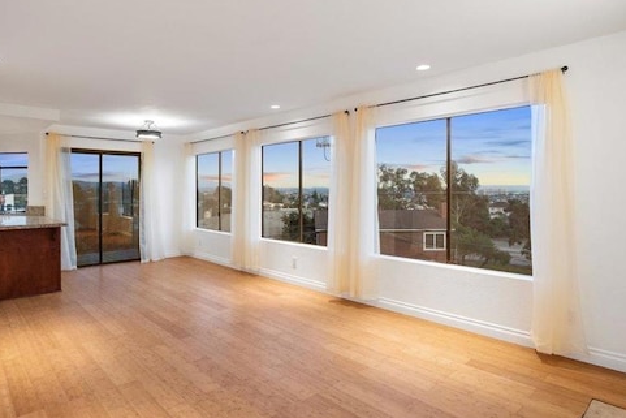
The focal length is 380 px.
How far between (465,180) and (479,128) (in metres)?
0.64

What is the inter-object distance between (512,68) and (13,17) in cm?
404

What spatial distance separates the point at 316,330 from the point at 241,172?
3.36 meters

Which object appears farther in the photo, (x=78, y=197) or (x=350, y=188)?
(x=78, y=197)

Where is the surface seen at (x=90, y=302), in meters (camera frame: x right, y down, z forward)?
(-2.86, 1.19, 4.76)

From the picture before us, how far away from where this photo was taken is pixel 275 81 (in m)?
4.09

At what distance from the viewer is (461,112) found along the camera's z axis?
3.91 m

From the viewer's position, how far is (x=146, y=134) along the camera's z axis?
20.4ft

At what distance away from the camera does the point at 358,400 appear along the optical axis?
2.70 m

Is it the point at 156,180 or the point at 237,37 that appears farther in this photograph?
the point at 156,180

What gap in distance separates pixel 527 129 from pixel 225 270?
5.08 m

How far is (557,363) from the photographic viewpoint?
130 inches

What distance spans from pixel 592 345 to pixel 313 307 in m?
2.68

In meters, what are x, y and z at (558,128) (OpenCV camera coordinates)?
(2.05, -0.69, 3.29)

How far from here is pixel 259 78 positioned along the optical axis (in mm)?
3981

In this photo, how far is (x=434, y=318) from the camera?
425 centimetres

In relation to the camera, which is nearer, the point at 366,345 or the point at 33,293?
the point at 366,345

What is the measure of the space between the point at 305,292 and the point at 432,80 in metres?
3.21

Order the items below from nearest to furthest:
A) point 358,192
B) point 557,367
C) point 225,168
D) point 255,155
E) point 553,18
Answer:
point 553,18, point 557,367, point 358,192, point 255,155, point 225,168

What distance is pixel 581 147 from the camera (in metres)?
3.28

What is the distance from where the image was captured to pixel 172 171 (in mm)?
8102

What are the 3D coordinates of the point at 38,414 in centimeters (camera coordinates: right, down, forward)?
(-177, 132, 241)

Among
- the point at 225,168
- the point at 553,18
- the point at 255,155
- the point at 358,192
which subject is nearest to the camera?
the point at 553,18
